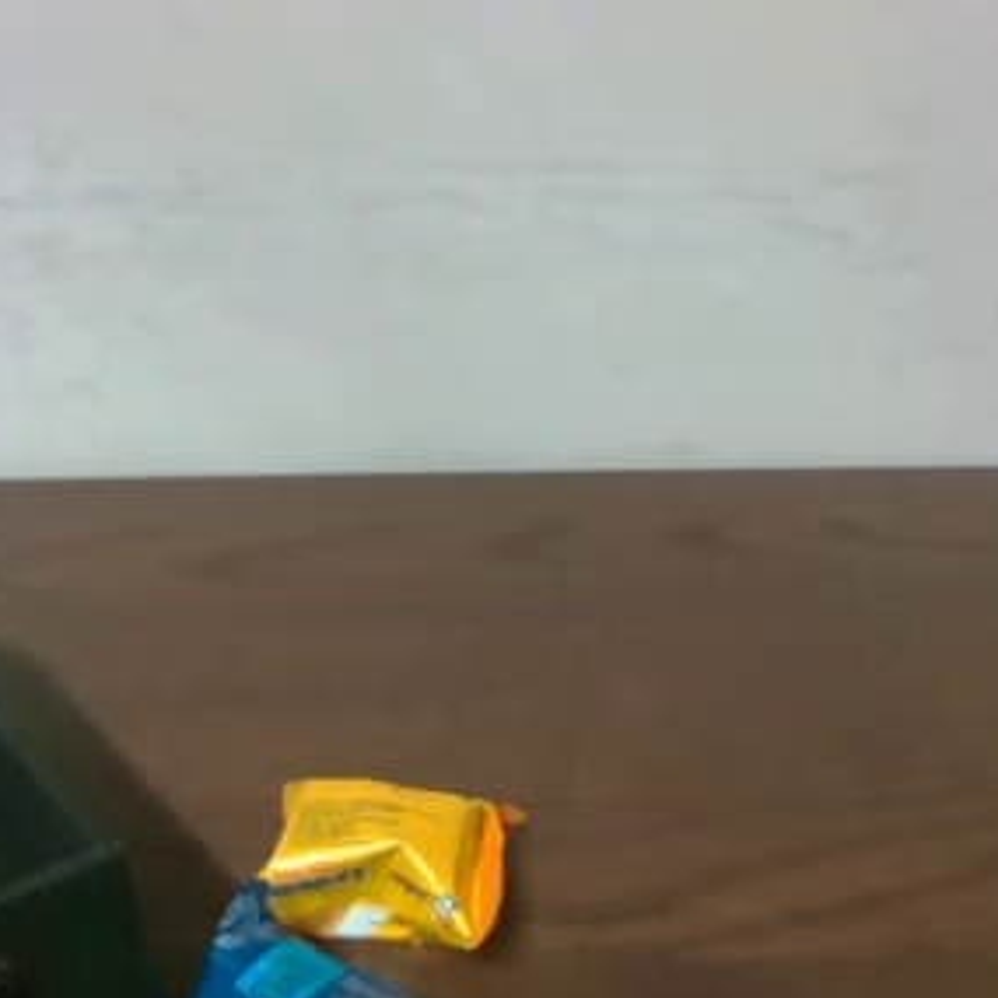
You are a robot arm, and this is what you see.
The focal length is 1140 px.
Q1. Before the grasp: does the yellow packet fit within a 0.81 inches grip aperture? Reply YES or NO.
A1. NO.

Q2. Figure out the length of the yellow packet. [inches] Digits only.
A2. 2.4

